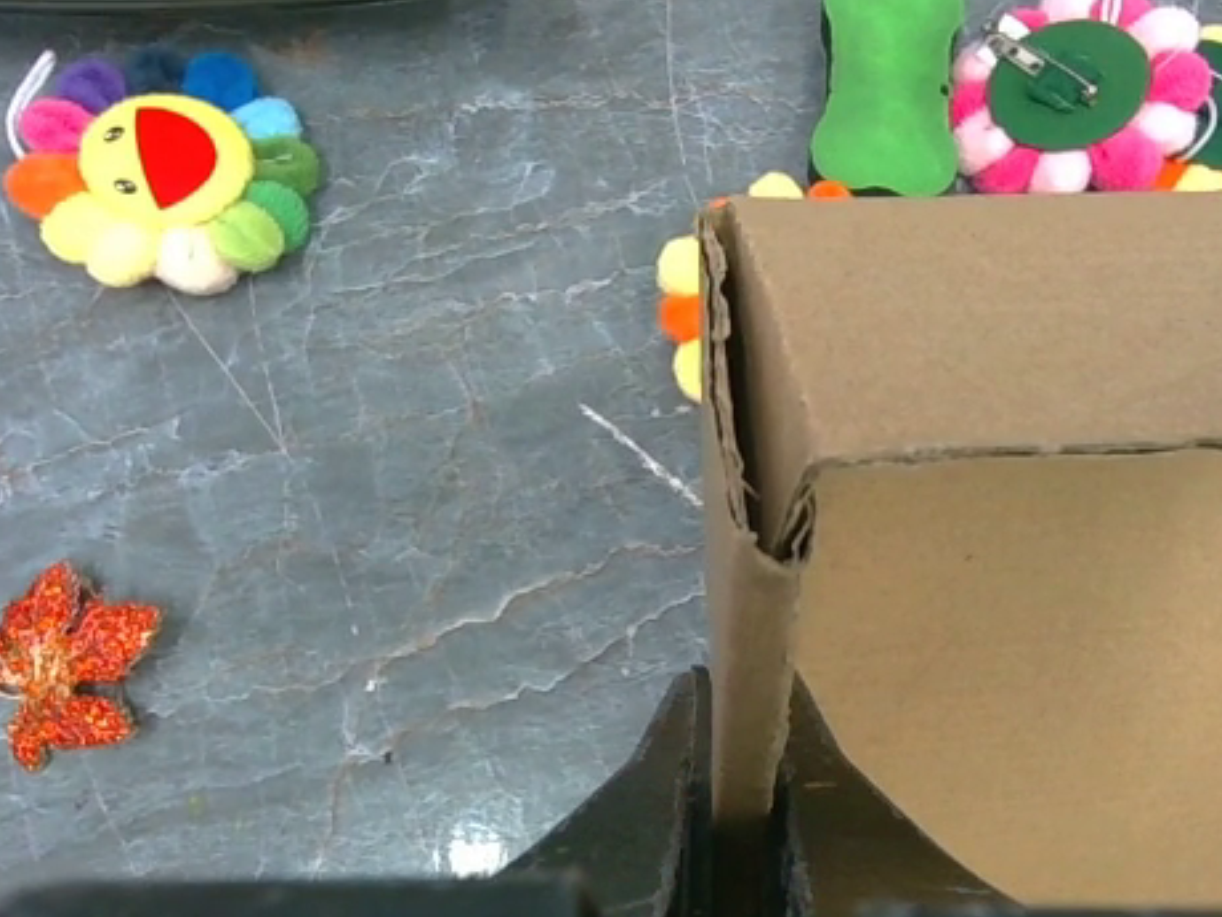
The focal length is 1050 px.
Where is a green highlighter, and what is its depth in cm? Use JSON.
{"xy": [891, 25], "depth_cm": 28.3}
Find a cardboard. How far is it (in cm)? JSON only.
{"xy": [1151, 522], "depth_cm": 15.7}
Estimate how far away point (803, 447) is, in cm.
8.1
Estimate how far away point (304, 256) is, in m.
0.276
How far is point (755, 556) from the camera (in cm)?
8.1
